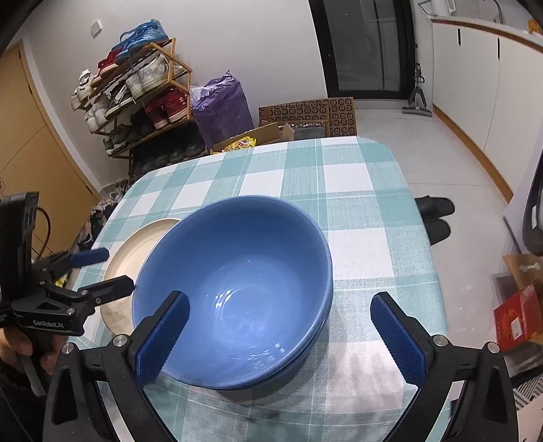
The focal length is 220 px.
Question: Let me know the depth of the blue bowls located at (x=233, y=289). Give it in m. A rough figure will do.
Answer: 0.24 m

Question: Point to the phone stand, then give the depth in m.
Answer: I'd need a view that shows the phone stand, and this one doesn't.

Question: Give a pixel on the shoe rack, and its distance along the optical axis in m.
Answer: (x=133, y=91), 0.75 m

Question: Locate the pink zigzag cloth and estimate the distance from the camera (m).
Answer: I don't see any pink zigzag cloth in this image.

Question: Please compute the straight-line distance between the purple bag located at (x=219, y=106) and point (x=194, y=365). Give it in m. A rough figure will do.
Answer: 0.91 m

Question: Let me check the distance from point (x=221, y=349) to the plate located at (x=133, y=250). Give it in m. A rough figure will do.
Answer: 0.25 m

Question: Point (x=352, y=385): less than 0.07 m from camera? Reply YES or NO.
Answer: NO

